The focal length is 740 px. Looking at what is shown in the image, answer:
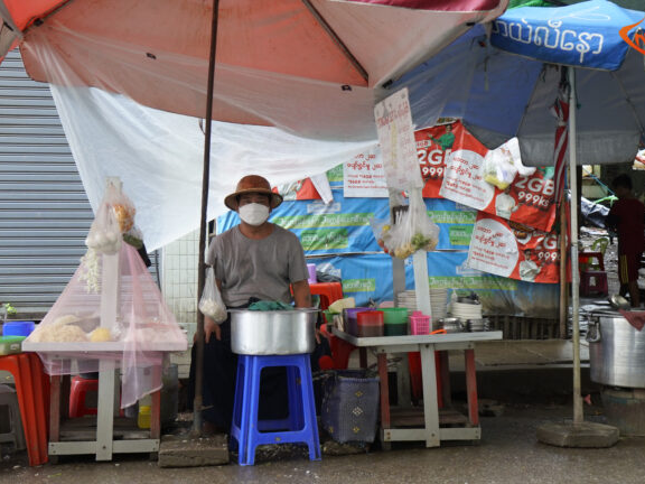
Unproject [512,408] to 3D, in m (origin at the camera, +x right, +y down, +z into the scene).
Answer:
(1.60, 1.40, 6.21)

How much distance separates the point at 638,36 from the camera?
450cm

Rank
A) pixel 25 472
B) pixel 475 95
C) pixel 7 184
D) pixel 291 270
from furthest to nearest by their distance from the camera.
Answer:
1. pixel 7 184
2. pixel 475 95
3. pixel 291 270
4. pixel 25 472

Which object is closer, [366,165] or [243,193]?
[243,193]

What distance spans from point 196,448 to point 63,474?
771mm

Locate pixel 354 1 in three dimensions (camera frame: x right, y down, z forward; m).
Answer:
(0.16, -1.23, 3.77)

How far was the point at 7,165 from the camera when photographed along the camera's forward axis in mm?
7623

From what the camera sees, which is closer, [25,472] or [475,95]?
[25,472]

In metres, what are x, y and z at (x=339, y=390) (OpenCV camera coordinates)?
(0.11, 0.95, 4.70)

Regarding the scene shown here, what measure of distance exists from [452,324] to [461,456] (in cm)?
83

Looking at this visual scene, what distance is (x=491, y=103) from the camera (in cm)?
627

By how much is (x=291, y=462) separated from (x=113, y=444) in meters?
1.09

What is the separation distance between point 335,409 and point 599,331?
6.57 feet

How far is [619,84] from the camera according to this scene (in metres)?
6.07

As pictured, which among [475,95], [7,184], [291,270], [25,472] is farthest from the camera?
[7,184]

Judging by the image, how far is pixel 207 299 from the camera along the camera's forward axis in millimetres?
4588

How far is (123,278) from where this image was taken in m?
4.53

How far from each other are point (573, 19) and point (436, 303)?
2010 millimetres

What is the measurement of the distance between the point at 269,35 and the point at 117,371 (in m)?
2.52

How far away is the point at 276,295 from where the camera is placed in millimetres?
5055

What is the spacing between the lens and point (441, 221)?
8.29m

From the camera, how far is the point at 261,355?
4.39m

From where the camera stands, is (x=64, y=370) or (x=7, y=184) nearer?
(x=64, y=370)
